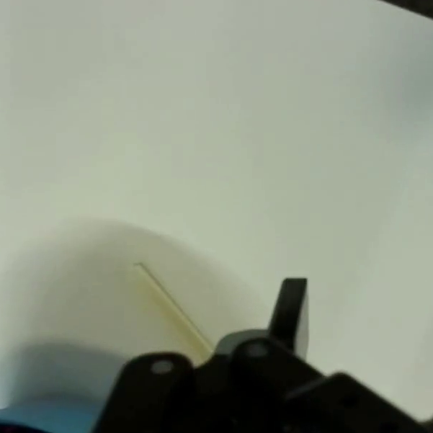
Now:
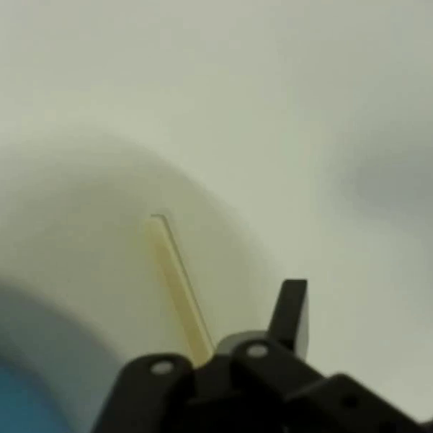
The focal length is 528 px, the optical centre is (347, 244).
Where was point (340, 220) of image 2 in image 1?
[262, 226]
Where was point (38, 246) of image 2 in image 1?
[71, 311]
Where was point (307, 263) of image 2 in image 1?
[252, 264]
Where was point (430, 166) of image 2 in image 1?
[310, 166]
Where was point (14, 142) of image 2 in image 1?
[31, 245]
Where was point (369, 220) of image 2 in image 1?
[283, 220]
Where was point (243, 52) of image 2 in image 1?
[151, 133]
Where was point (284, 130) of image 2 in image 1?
[199, 176]
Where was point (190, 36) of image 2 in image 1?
[113, 135]
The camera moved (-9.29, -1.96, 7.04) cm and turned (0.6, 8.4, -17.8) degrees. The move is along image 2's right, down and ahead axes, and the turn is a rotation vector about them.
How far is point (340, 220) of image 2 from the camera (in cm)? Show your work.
Same point in image 1: (262, 226)
Lens distortion: small
With the camera's turn undone = (262, 226) rotated by (-0.6, -8.4, 17.8) degrees = (191, 193)
Shift in x = 191 - 340 = -149 px
Pixels from centre = 191 - 347 = -156 px
Depth = (focal length * move right - pixels from centre * move ahead) / shift = (528 * (-9.29) - (-156) * 7.04) / (-149) = (-4905.12 - (-1098.24)) / (-149) = -3806.88 / (-149) = 25.5 cm
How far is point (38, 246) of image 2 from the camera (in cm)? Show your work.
Same point in image 1: (71, 311)
Lens distortion: small
With the camera's turn undone = (71, 311) rotated by (-0.6, -8.4, 17.8) degrees = (-45, 214)
Shift in x = -45 - 38 = -83 px
Pixels from centre = -45 - 347 = -392 px
Depth = (focal length * move right - pixels from centre * move ahead) / shift = (528 * (-9.29) - (-392) * 7.04) / (-83) = (-4905.12 - (-2759.68)) / (-83) = -2145.44 / (-83) = 25.8 cm
